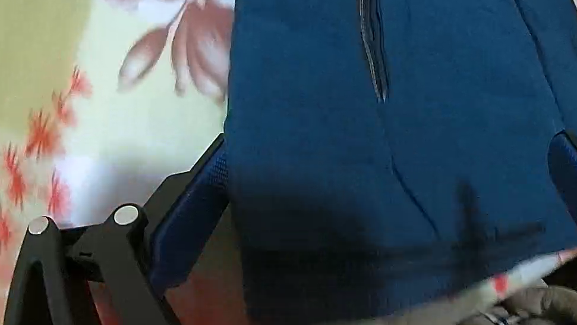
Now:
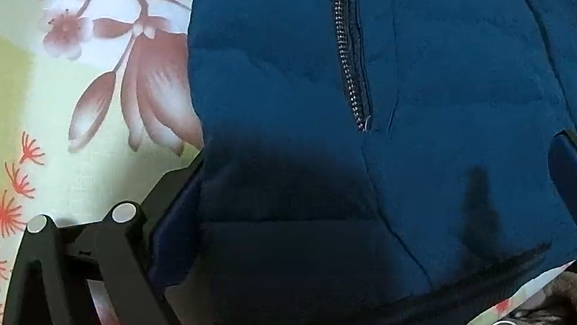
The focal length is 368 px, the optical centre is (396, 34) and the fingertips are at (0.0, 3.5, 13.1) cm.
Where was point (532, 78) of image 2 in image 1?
[528, 84]
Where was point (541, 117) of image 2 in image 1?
[537, 119]
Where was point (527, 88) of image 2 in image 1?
[525, 92]
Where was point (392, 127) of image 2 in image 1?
[406, 102]
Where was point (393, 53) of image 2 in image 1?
[407, 44]
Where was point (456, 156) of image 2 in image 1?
[460, 138]
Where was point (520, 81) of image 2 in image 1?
[518, 85]
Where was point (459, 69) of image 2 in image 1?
[466, 69]
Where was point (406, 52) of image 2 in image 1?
[418, 45]
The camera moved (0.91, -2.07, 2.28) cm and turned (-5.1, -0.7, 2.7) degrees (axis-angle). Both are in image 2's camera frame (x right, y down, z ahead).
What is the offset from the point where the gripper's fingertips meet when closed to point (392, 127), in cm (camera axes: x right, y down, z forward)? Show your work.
Same point in image 1: (406, 102)
Lens distortion: small
With the camera's turn undone = (406, 102) rotated by (5.1, 0.7, -2.7) degrees = (413, 68)
Disparity in y = 68 - 127 = -59 px
Pixels from centre = 68 - 34 = 34 px
Depth = (focal length * move down - pixels from centre * move ahead) / disparity = (368 * (-2.07) - 34 * 2.28) / (-59) = (-761.76 - 77.52) / (-59) = -839.28 / (-59) = 14.2 cm
Right of the camera = (x - centre x) * depth / focal length = (392 - 396) * 14.2 / 368 = -0.2 cm
Down from the camera = (y - centre y) * depth / focal length = (127 - 34) * 14.2 / 368 = 3.6 cm
From the fingertips = (right, down, depth) - fingertips = (-0.2, 3.6, 14.2) - (0.0, 3.5, 13.1) = (-0.2, 0.1, 1.1) cm
Would closing now pinch that exact spot? maybe
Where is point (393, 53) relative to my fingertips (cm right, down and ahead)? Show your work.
Same point in image 1: (407, 44)
Lens distortion: small
With the camera's turn undone = (407, 44) rotated by (5.1, 0.7, -2.7) degrees = (411, 11)
Disparity in y = 11 - 53 = -42 px
Pixels from centre = 11 - 34 = -23 px
Depth = (focal length * move down - pixels from centre * move ahead) / disparity = (368 * (-2.07) - (-23) * 2.28) / (-42) = (-761.76 - (-52.44)) / (-42) = -709.32 / (-42) = 16.9 cm
Right of the camera = (x - centre x) * depth / focal length = (393 - 396) * 16.9 / 368 = -0.1 cm
Down from the camera = (y - centre y) * depth / focal length = (53 - 34) * 16.9 / 368 = 0.9 cm
From the fingertips = (right, down, depth) - fingertips = (-0.1, 0.9, 16.9) - (0.0, 3.5, 13.1) = (-0.1, -2.6, 3.8) cm
Would closing now pinch that exact spot? no
